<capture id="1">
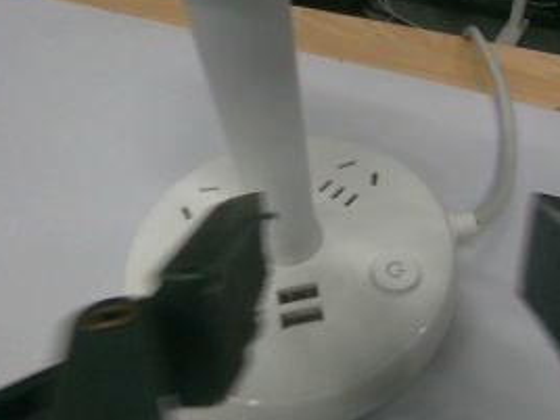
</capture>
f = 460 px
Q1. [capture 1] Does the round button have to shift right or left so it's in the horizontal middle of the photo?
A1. left

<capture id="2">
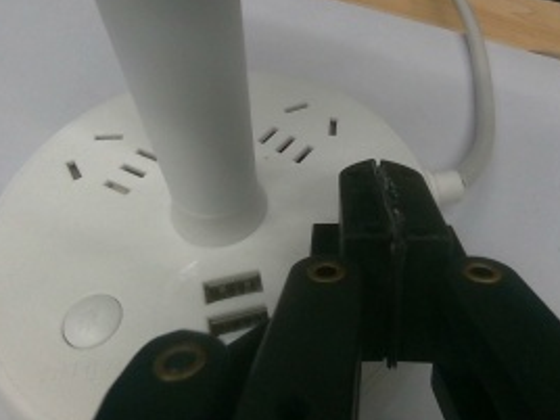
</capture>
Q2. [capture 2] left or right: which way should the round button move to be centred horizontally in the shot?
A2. right

